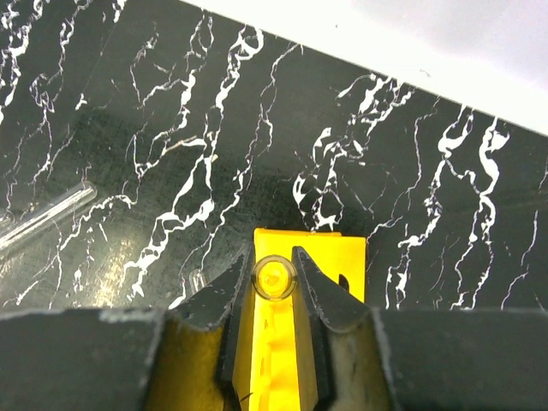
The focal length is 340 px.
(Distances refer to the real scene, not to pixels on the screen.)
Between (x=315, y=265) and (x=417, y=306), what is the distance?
23.4 centimetres

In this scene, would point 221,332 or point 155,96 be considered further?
point 155,96

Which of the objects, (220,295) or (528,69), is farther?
(528,69)

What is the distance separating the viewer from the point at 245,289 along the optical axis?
102mm

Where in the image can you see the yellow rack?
[347, 257]

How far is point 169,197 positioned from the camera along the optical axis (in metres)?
0.31

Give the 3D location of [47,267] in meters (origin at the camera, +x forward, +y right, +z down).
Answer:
(0.306, -0.212, 0.054)

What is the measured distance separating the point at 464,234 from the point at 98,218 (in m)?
0.34

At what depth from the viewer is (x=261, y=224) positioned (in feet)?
1.02

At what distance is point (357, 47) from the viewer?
327 millimetres

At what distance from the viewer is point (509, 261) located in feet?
1.02

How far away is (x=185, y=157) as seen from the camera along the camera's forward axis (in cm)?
31.7

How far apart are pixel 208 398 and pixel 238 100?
294 millimetres

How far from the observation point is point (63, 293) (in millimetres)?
305

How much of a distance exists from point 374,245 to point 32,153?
334 millimetres

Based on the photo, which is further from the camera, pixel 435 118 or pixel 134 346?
pixel 435 118

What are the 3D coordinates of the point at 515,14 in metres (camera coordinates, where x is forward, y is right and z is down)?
(0.262, 0.187, -0.154)

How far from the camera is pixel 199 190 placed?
31.4cm
